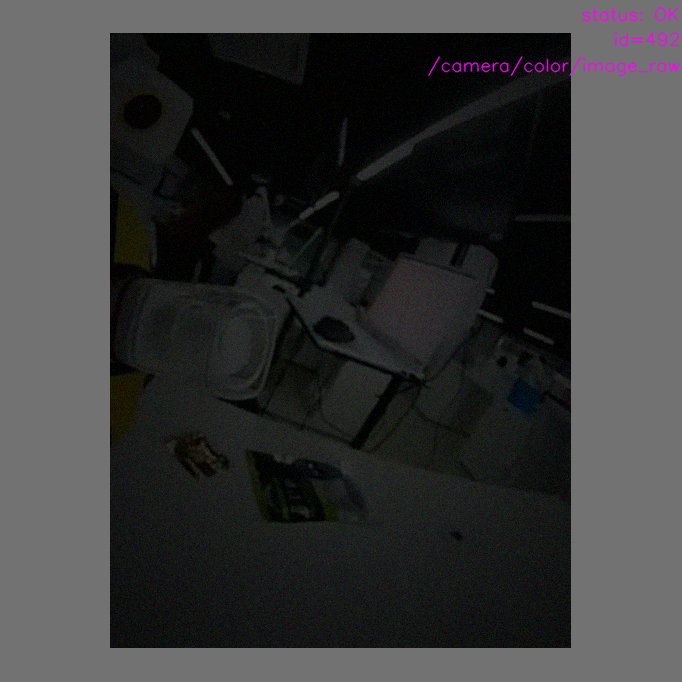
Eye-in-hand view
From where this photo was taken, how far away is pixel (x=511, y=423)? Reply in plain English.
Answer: Seen from the camera, pixel (x=511, y=423) lies at a depth of 2422 mm.
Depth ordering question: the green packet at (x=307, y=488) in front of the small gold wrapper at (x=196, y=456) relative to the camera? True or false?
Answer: False
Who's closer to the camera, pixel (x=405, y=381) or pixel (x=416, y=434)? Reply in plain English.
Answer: Between pixel (x=405, y=381) and pixel (x=416, y=434), the one more in the foreground is pixel (x=405, y=381).
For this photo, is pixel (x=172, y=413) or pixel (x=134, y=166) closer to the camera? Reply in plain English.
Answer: Depth-wise, of pixel (x=172, y=413) and pixel (x=134, y=166), the nearer is pixel (x=134, y=166).
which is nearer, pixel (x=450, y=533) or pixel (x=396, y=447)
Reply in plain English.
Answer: Of pixel (x=396, y=447) and pixel (x=450, y=533), the one nearer the lens is pixel (x=450, y=533).
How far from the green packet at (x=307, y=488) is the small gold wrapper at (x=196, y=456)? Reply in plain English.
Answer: The green packet at (x=307, y=488) lies at a distance from the small gold wrapper at (x=196, y=456) of about 132 mm.
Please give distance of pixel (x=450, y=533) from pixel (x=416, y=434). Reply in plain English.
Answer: The 3D distance between pixel (x=450, y=533) and pixel (x=416, y=434) comes to 2850 mm.
